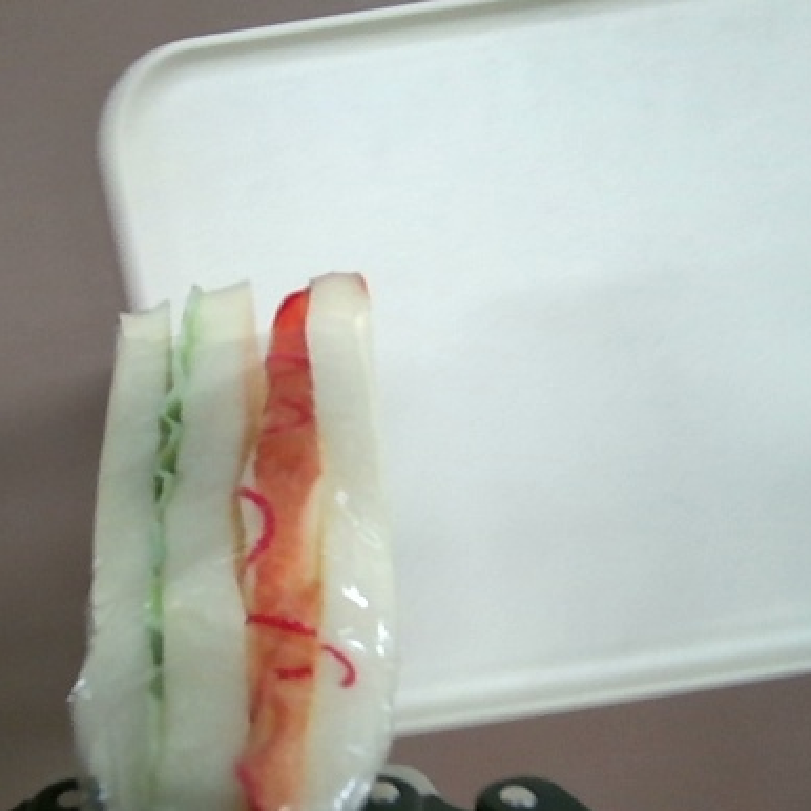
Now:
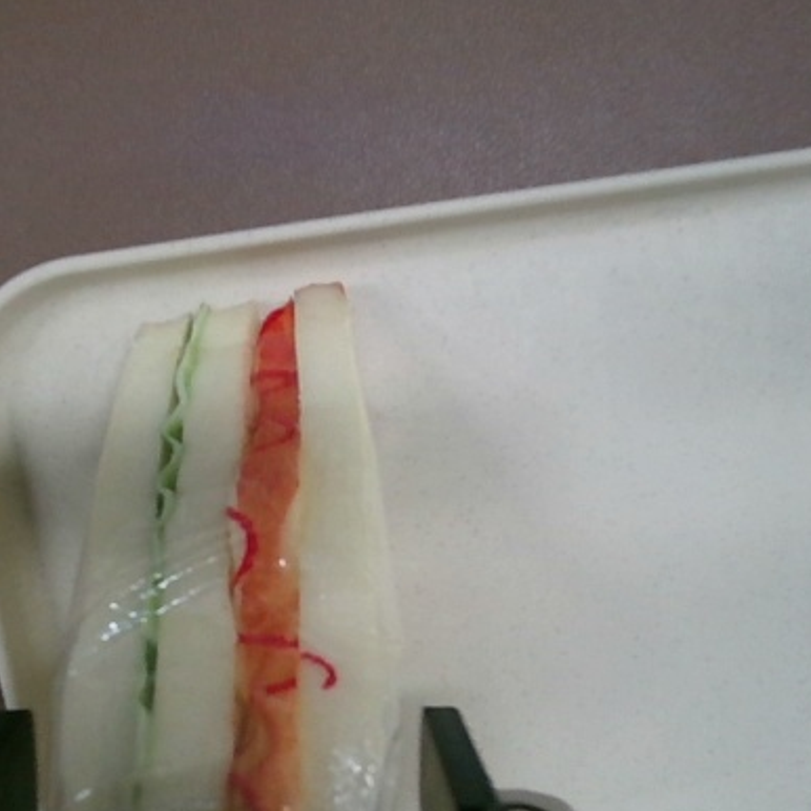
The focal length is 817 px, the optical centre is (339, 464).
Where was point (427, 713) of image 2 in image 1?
on the gripper
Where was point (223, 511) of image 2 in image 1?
moved
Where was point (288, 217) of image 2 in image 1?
[327, 23]
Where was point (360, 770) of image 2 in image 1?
moved
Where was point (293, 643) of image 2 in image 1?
moved
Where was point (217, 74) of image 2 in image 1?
out of view
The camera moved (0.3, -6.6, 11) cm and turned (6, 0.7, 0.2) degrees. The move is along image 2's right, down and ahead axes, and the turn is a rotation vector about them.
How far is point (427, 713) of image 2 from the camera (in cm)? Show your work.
Match in image 1: it moves with the camera, so can't triangulate
Estimated depth ≈ 14.7 cm
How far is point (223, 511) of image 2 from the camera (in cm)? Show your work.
Match in image 1: it moved, so can't triangulate
Estimated depth ≈ 14.5 cm
